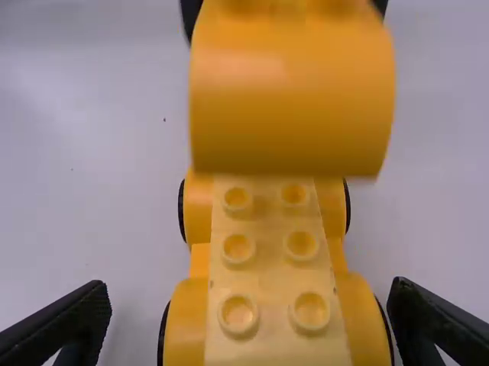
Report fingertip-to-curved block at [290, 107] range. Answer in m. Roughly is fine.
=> 0.07
